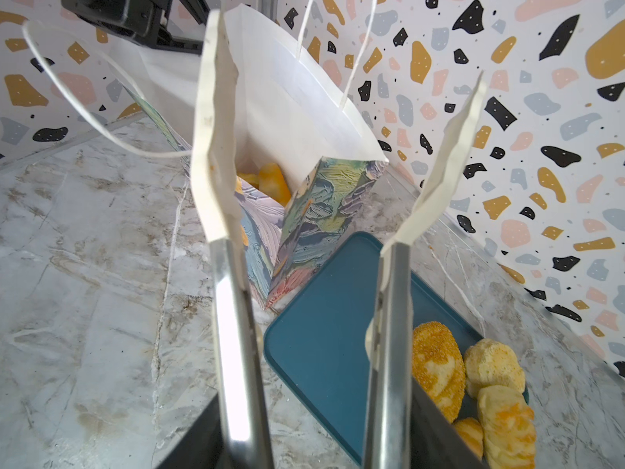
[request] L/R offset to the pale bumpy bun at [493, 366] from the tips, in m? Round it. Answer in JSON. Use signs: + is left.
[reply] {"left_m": -0.26}
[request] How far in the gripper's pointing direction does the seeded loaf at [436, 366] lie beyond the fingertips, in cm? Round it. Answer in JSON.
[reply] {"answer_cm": 18}
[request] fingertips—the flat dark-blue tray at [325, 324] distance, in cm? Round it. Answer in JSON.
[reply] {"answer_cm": 32}
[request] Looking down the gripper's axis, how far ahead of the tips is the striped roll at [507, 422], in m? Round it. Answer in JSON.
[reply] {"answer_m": 0.13}
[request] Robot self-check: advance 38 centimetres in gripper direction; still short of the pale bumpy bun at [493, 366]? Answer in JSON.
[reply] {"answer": false}
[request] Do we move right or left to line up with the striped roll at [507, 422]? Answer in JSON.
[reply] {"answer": "right"}
